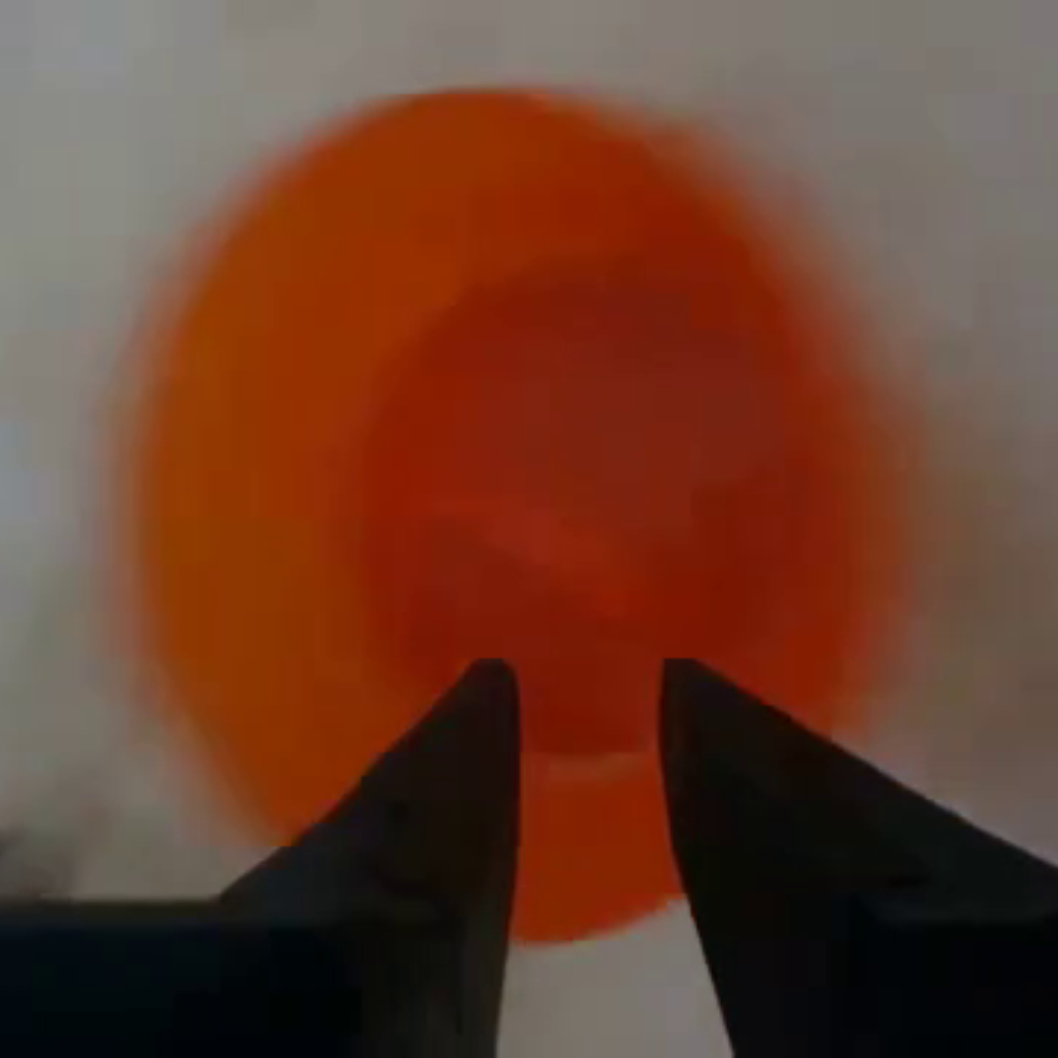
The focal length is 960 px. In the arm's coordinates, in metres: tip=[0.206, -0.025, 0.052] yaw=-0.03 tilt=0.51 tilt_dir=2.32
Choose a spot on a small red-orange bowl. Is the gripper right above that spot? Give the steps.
Small red-orange bowl: pixel (518, 442)
Where the gripper would land: (701, 648)
Offset right in the picture ≈ -0.034 m
Offset up in the picture ≈ 0.037 m
Picture right, in the arm's axes = (cos(yaw), sin(yaw)) = (cos(-0.03), sin(-0.03)) = (1.000, -0.030)
Picture up, in the arm's axes = (-sin(yaw), cos(yaw)) = (0.030, 1.000)
Move = offset right * picture right + offset up * picture up = -0.034 * (1.000, -0.030) + 0.037 * (0.030, 1.000) = (-0.033, 0.038) m
Goal = tip + move = (0.206, -0.025) + (-0.033, 0.038) = (0.173, 0.013) m
Length of the move = sqrt((-0.033)^2 + 0.038^2) = 0.050 m
Lined up (within 0.02 m)? 0.050 >= 0.02, so no
